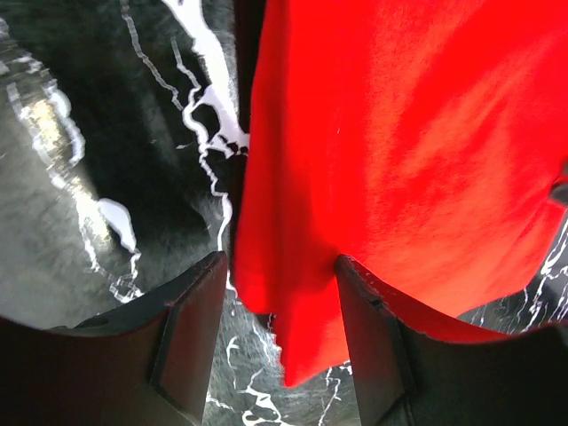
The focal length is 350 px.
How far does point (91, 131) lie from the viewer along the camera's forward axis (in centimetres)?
11.9

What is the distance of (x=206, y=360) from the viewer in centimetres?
11.4

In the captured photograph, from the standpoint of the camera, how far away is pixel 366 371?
99mm

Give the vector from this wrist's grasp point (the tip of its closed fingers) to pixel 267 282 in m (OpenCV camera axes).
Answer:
(-0.007, 0.012, 0.016)

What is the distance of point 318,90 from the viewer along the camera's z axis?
125mm

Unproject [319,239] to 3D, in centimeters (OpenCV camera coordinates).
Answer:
(1.5, 1.0, 14.9)

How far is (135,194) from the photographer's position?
0.135m

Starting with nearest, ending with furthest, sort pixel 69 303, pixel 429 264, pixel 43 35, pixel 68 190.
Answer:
pixel 43 35 < pixel 68 190 < pixel 69 303 < pixel 429 264

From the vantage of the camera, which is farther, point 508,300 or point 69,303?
point 508,300

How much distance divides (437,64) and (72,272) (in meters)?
0.174

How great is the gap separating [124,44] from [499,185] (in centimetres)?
19.1

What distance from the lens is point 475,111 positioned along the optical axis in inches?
6.34

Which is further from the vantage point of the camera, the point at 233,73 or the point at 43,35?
the point at 233,73

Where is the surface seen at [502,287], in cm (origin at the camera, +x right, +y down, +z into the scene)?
(15.8, 5.2, 24.9)

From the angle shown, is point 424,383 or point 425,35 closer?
point 424,383

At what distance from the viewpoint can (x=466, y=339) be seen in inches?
2.42

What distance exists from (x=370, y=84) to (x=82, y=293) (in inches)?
5.79

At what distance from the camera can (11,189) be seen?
0.117 metres

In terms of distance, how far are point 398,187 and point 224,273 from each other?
9.0 centimetres

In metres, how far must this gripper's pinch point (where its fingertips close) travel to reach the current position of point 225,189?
0.039

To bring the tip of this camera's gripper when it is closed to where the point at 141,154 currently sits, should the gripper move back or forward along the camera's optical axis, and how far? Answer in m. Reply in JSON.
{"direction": "back", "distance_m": 0.020}

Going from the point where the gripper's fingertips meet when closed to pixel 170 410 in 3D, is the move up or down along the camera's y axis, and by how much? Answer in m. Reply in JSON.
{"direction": "down", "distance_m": 0.026}

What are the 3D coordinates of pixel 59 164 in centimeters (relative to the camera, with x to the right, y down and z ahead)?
(-7.9, -1.8, 12.0)

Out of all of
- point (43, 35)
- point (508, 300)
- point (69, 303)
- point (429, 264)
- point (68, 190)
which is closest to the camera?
point (43, 35)

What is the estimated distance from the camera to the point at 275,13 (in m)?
0.114

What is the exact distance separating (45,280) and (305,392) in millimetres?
193
